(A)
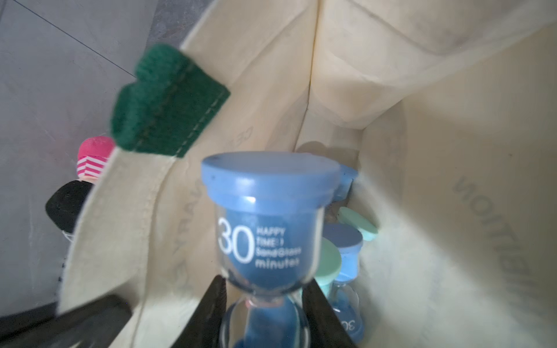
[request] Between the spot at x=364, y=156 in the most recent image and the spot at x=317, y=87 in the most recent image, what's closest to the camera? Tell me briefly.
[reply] Closer: the spot at x=317, y=87 in the most recent image
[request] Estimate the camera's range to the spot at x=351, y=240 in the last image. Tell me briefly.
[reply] About 6.9 inches from the camera.
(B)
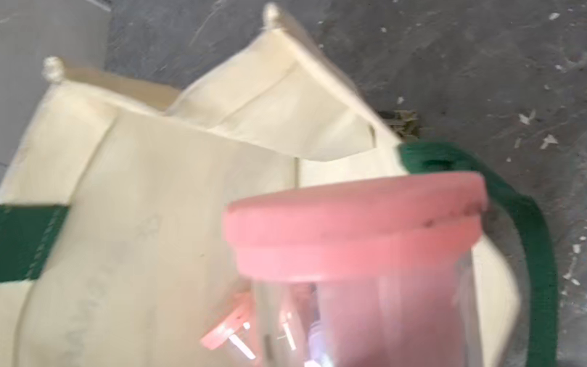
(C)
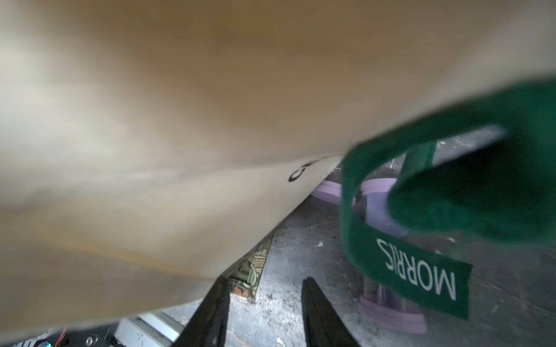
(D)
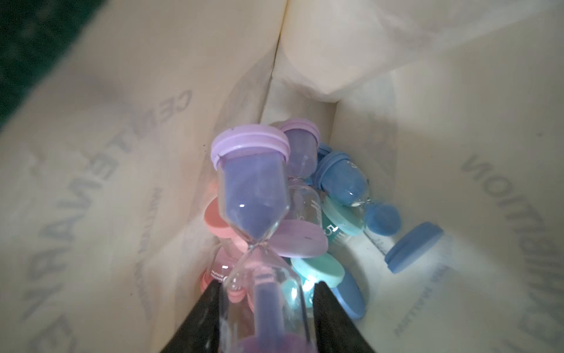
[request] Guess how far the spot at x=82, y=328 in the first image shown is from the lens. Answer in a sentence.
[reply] It's about 2.9 inches away.
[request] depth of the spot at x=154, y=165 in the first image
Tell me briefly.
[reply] 3.1 inches.
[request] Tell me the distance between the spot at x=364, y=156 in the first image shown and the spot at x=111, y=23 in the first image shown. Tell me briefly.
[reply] Around 22.7 inches, point to point.
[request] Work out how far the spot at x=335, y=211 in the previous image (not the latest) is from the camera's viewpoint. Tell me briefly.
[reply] Roughly 7.9 inches from the viewpoint.
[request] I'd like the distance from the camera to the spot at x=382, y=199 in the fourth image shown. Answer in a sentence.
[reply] It's about 6.8 inches away.
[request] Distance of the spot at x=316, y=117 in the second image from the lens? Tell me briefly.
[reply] Roughly 9.1 inches.
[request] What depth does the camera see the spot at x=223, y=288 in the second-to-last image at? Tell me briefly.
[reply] Depth: 3.4 inches.
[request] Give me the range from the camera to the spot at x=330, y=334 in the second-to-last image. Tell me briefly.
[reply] Looks like 2.4 inches.
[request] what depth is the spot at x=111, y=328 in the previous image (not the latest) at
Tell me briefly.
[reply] Approximately 8.9 inches.
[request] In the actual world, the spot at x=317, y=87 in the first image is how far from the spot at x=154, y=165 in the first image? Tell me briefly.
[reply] Just about 5.6 inches.
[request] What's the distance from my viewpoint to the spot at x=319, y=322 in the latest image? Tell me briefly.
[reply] Around 3.2 inches.
